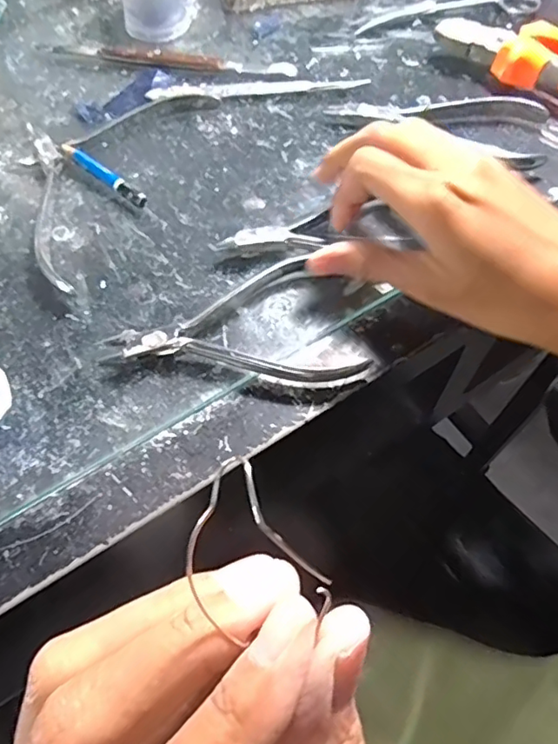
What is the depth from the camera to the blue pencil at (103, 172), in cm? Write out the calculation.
Edge pixels: (63, 144), (144, 204)
Physical span parallel to the image plane ~ 5.7 cm
Span in the image = sqrt((144 - 63)**2 + (204 - 144)**2) = 101 px
Focal length ~ 560 px
Depth = focal length * physical span / span in the image = 560 * 5.7 / 101 = 31.6 cm
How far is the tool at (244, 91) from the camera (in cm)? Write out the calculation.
Edge pixels: (146, 94), (365, 85)
Physical span parallel to the image plane ~ 13.9 cm
Span in the image = sqrt((365 - 146)**2 + (94 - 85)**2) = 219 px
Depth = focal length * physical span / span in the image = 560 * 13.9 / 219 = 35.5 cm
